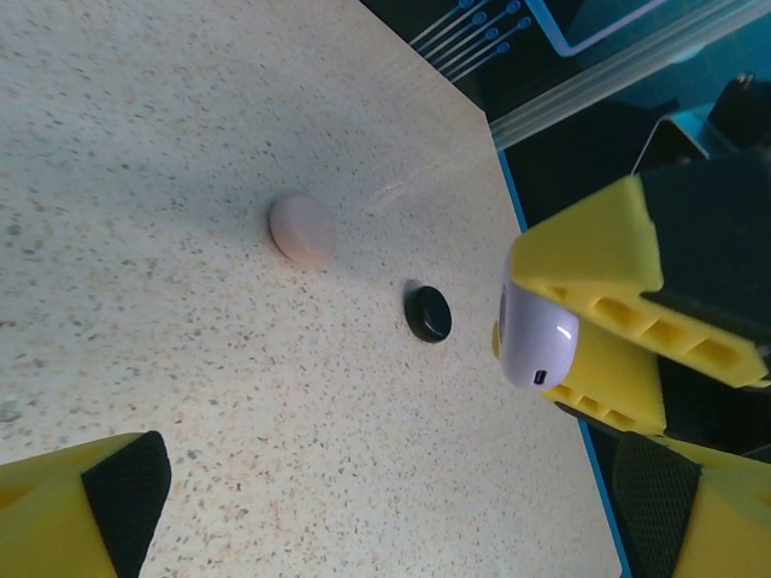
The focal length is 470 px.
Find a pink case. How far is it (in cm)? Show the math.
Location: (302, 230)
Edges: (293, 193), (312, 268)
Apparent span = √((312 - 293)² + (268 - 193)²) = 77 px
True span ≈ 4.9 cm
Depth = focal length · true span / apparent span = 470 · 4.9 / 77 = 29.9 cm
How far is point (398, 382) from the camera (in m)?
0.353
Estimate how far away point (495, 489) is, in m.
0.414
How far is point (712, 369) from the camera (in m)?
0.115
